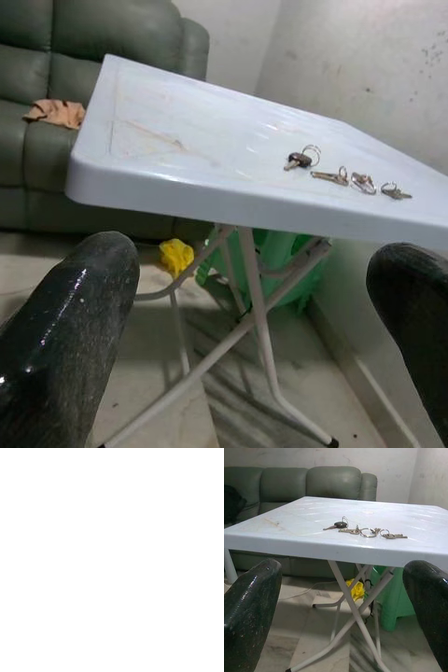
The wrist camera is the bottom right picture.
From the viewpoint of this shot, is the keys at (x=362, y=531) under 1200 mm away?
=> Yes.
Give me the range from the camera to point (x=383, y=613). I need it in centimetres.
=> 112.3 cm.
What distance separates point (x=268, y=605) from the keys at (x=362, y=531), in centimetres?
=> 46.8 cm.
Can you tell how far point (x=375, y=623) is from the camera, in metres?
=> 1.046 m.
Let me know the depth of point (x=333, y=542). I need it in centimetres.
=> 43.0 cm.
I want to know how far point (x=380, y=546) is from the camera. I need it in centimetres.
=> 41.9 cm.
